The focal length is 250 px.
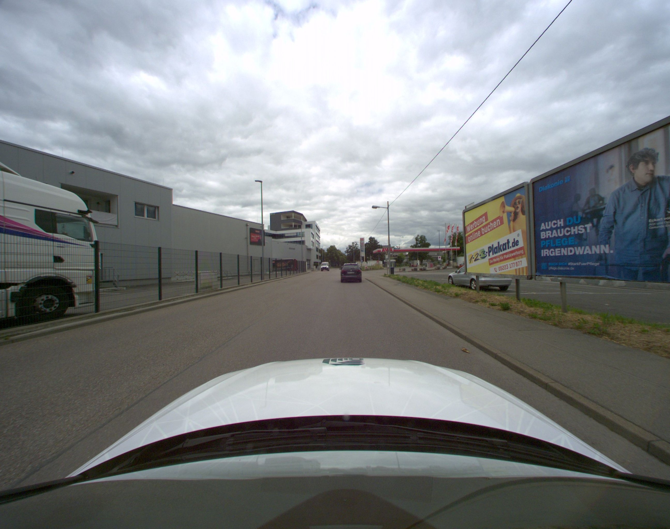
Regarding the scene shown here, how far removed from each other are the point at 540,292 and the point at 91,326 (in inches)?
652

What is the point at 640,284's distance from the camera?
175 inches

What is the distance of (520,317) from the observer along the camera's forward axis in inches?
246

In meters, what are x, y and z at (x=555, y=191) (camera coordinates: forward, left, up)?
(6.20, -5.33, 1.75)

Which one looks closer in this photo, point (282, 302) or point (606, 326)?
point (606, 326)

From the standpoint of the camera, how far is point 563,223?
6012 mm

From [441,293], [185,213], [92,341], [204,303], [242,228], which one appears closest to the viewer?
[92,341]

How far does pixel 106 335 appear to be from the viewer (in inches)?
223

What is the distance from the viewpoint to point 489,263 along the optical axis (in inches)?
357

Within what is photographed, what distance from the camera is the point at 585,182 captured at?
5451 millimetres

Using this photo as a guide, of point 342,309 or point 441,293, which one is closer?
point 342,309

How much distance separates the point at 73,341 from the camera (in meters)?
5.23

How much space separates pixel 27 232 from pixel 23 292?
59.2 inches

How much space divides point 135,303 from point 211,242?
97.6ft

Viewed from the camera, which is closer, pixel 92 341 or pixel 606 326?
pixel 606 326

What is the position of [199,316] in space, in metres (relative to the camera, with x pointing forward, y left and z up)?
(7.65, 4.29, -1.62)

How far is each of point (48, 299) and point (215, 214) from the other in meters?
34.2

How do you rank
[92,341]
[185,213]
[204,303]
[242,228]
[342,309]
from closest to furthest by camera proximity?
[92,341]
[342,309]
[204,303]
[185,213]
[242,228]

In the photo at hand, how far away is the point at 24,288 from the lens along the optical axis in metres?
6.15

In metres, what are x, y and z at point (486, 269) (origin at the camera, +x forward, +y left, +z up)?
(9.28, -5.43, -0.23)

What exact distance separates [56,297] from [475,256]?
44.4ft

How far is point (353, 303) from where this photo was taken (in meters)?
9.91

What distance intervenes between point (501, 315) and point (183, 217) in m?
37.2
